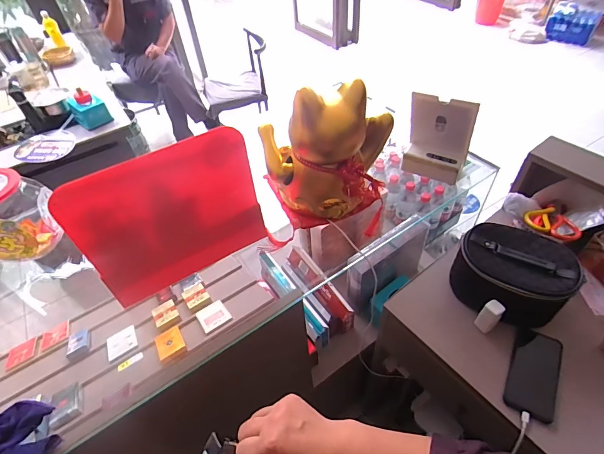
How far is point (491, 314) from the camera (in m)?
0.684
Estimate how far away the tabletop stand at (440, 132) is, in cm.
71.9
